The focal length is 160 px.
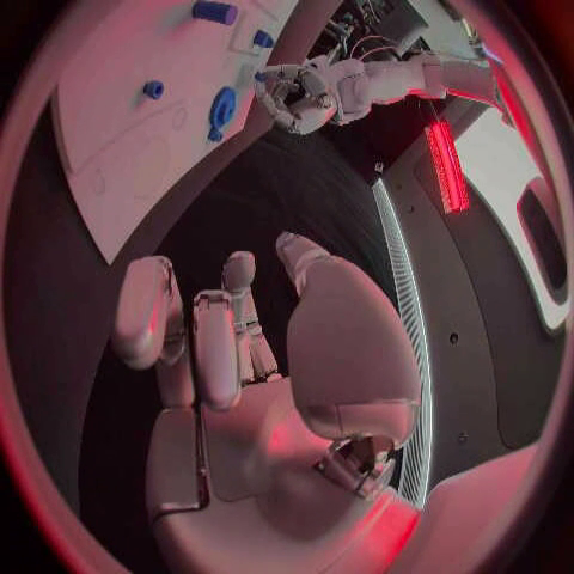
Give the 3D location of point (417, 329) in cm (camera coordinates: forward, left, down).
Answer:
(140.5, -151.7, 38.4)

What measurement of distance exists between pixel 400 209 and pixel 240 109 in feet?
9.427

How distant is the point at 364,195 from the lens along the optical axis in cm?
239.1

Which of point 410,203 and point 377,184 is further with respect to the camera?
point 377,184

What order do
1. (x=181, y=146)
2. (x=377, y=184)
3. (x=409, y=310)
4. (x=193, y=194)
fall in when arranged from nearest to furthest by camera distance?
(x=181, y=146) → (x=193, y=194) → (x=409, y=310) → (x=377, y=184)

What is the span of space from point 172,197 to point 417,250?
2468mm

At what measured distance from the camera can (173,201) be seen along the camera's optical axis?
0.231 metres

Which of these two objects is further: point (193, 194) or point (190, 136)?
point (193, 194)

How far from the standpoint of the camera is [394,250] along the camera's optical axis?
6.968 ft

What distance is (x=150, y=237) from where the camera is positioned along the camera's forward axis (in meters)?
0.202

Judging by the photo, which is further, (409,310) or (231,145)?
(409,310)

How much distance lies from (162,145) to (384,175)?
3.907 metres

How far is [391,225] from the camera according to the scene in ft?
7.473

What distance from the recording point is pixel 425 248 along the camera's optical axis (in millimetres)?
1558

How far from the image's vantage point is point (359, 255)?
61.43 inches

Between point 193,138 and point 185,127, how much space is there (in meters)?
0.032

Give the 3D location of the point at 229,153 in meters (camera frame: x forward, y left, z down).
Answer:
(0.361, 0.145, -0.286)

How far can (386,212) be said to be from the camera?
2.464 meters

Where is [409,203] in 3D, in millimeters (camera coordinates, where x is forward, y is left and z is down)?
(1954, -2011, -1057)

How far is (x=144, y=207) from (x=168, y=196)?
6.5 centimetres

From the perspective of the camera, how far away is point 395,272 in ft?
6.574

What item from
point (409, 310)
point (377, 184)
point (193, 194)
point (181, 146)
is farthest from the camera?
point (377, 184)

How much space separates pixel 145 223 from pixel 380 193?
368.3 centimetres
